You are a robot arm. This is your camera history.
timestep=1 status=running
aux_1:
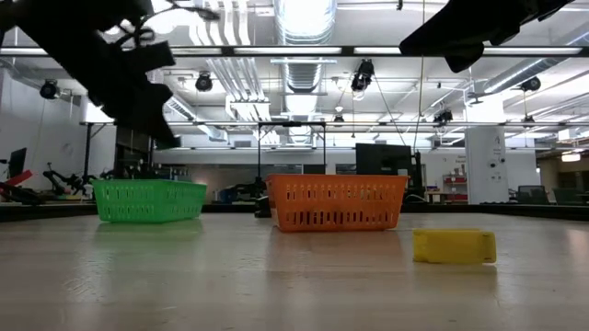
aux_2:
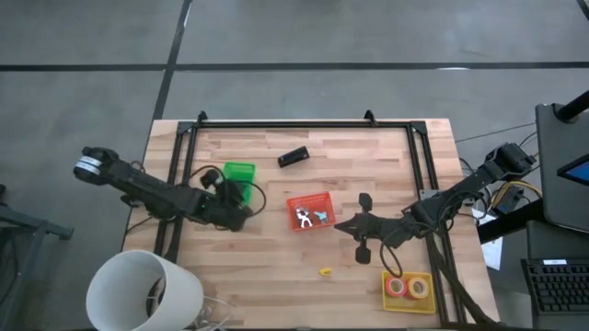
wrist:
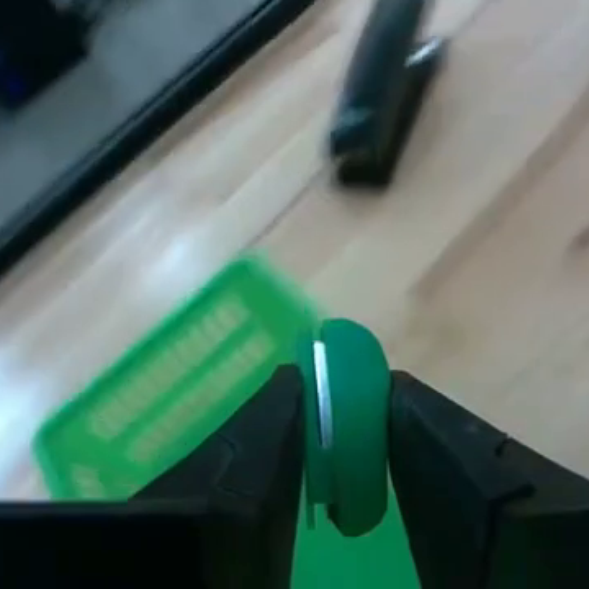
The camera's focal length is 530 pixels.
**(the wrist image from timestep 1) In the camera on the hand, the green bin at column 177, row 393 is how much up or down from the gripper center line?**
Down: 7.2 centimeters.

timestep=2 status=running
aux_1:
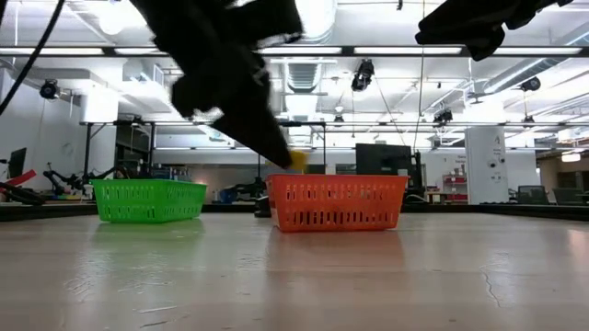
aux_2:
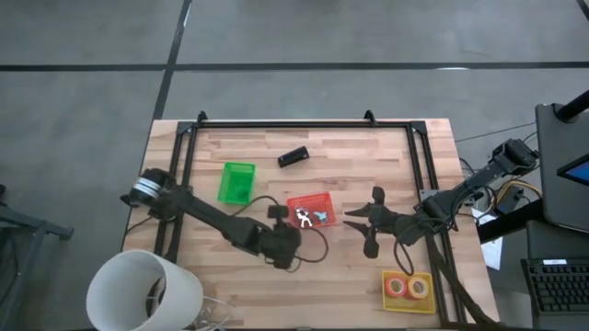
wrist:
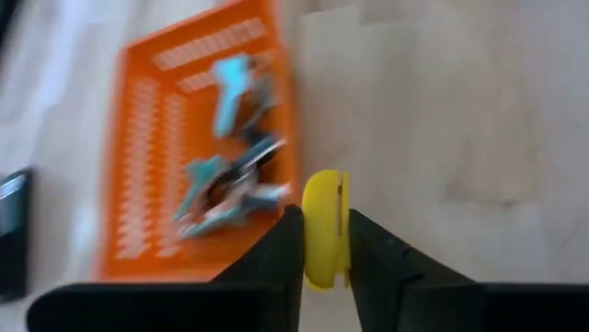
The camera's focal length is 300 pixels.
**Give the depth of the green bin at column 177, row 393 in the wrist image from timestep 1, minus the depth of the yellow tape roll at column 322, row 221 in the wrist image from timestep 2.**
15.3 centimeters.

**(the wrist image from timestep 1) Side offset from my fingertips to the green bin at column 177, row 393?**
Left: 6.6 centimeters.

